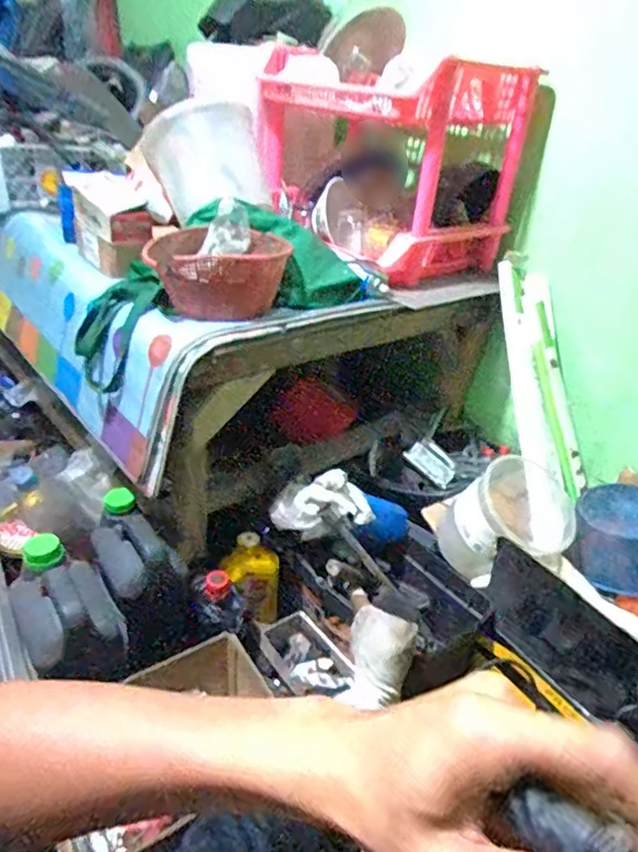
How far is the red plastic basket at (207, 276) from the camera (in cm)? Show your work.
Edges: (141, 256), (286, 267)
Physical size: about 22.0 cm
Size in the image = sqrt((286 - 141)^2 + (267 - 256)^2) = 145 px
Focal length: about 580 px
Distance from the camera = focal length * physical size / size in the image = 580 * 22.0 / 145 = 88.0 cm
